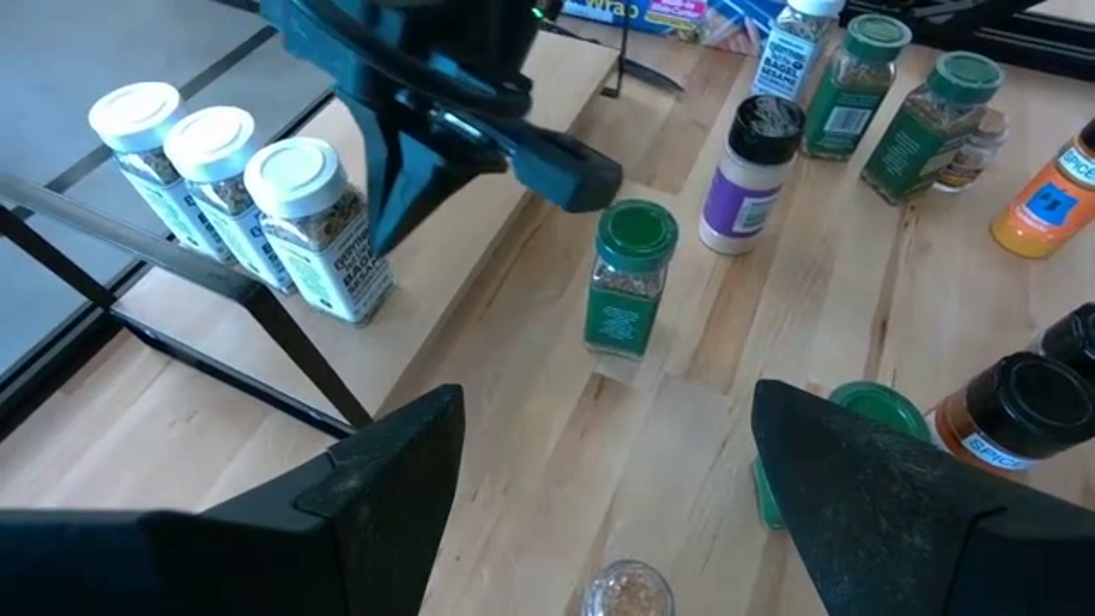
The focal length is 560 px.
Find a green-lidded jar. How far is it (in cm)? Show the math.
Pixel: (637, 228)
Edges: (594, 268), (663, 285)
Apparent size = √((663 − 594)² + (285 − 268)²) = 71 px
Real size ≈ 3.9 cm
Distance from the camera = focal length × real size ÷ apparent size = 560 × 3.9 ÷ 71 = 30.8 cm
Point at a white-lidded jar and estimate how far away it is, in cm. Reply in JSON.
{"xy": [134, 113], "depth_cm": 28.8}
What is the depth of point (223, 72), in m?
1.93
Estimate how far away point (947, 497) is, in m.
0.06
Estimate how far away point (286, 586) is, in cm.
5.0
